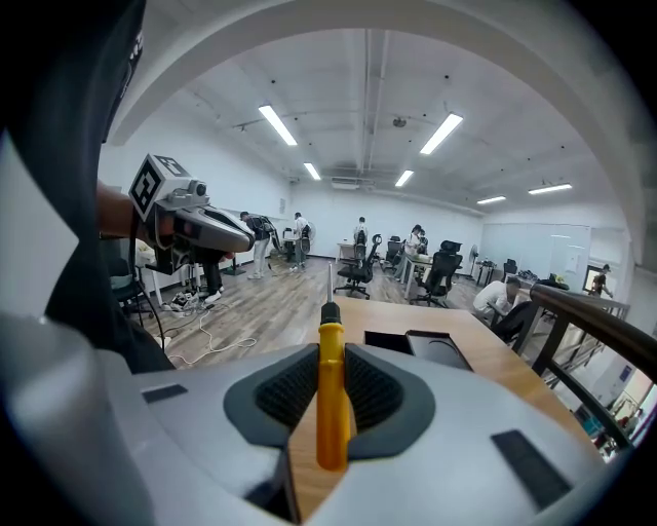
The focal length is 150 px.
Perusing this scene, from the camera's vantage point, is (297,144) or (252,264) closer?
(297,144)

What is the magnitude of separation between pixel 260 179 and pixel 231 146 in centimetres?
128.2

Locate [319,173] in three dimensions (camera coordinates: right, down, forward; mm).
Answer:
(-386, -3213, 4868)

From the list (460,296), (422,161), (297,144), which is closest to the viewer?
(297,144)

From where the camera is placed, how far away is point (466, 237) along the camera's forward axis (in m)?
4.467

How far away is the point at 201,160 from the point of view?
2.036 meters

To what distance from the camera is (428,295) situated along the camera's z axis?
8.576ft

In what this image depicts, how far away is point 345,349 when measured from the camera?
0.105 metres

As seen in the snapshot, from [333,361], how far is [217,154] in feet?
12.957

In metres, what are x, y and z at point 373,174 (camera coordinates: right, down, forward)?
(1.424, -3.115, 4.696)

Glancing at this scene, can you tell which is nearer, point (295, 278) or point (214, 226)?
point (214, 226)

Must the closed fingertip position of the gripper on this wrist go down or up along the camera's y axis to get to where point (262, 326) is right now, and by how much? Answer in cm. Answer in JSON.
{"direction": "down", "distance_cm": 63.9}

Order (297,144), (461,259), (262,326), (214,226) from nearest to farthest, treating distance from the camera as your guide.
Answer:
(214,226)
(262,326)
(461,259)
(297,144)

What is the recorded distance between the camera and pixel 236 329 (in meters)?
1.503

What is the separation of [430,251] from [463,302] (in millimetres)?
2494

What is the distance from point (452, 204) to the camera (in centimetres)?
444.3

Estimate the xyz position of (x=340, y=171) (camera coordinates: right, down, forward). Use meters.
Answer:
(0.315, -3.227, 4.765)

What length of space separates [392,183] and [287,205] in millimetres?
3881

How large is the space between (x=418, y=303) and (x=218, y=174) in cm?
472.2

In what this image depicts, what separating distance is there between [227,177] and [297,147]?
77.77 inches

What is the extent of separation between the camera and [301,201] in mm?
5545

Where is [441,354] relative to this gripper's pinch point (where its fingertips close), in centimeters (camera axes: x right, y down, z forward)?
(28.9, 17.2, 20.6)

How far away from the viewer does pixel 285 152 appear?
371.6 cm

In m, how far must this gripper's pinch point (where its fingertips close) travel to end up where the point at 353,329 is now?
0.469

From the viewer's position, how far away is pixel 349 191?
16.941 ft

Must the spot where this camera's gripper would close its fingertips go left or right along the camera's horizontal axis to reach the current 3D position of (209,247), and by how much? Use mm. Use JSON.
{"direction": "left", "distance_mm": 145}
